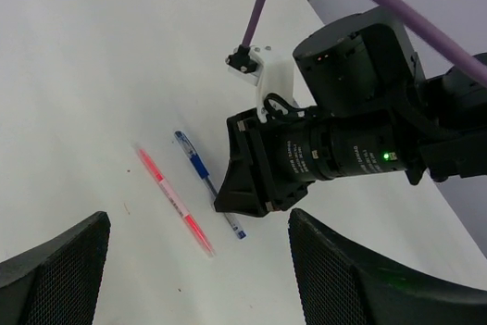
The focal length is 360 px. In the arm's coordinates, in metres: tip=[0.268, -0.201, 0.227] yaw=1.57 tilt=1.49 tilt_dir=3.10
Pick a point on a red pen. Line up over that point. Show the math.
Red pen: pixel (174, 202)
Going straight down, the gripper lands at: (93, 322)
Gap right in the picture ≈ 0.067 m
Gap up in the picture ≈ 0.130 m
Picture right, in the arm's axes = (cos(yaw), sin(yaw)) = (cos(1.57), sin(1.57)) = (0.001, 1.000)
Picture up, in the arm's axes = (-sin(yaw), cos(yaw)) = (-1.000, 0.001)
Move = gap right · picture right + gap up · picture up = 0.067 · (0.001, 1.000) + 0.130 · (-1.000, 0.001) = (-0.130, 0.067) m
Target = tip + move = (0.268, -0.201) + (-0.130, 0.067) = (0.138, -0.134) m
Length of the move = √((-0.130)² + 0.067²) = 0.146 m
Already lined up (within 0.02 m)? 0.146 ≥ 0.02, so no
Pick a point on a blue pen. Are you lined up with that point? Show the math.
Blue pen: pixel (197, 165)
Going straight down, the gripper lands at: (93, 322)
Gap right in the picture ≈ 0.093 m
Gap up in the picture ≈ 0.185 m
Picture right, in the arm's axes = (cos(yaw), sin(yaw)) = (cos(1.57), sin(1.57)) = (0.001, 1.000)
Picture up, in the arm's axes = (-sin(yaw), cos(yaw)) = (-1.000, 0.001)
Move = gap right · picture right + gap up · picture up = 0.093 · (0.001, 1.000) + 0.185 · (-1.000, 0.001) = (-0.185, 0.093) m
Target = tip + move = (0.268, -0.201) + (-0.185, 0.093) = (0.083, -0.108) m
Length of the move = √((-0.185)² + 0.093²) = 0.207 m
Lined up (within 0.02 m)? 0.207 ≥ 0.02, so no
